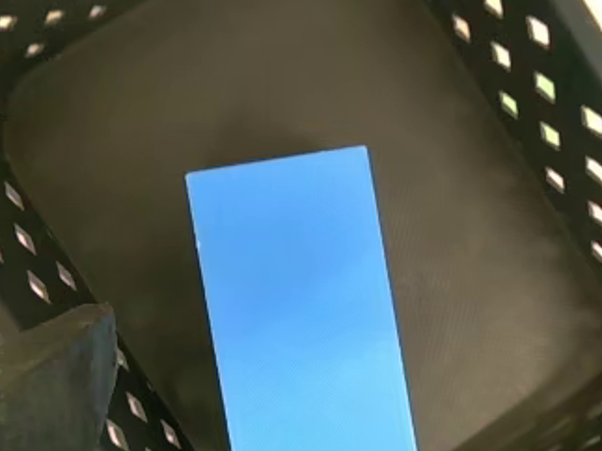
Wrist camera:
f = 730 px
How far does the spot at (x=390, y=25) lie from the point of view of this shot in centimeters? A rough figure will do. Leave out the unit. 21
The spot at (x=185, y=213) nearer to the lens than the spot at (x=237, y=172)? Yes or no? no
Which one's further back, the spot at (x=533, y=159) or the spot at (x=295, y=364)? spot at (x=533, y=159)
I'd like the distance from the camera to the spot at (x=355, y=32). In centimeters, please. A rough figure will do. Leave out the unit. 20
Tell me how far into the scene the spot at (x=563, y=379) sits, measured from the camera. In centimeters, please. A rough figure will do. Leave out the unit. 21
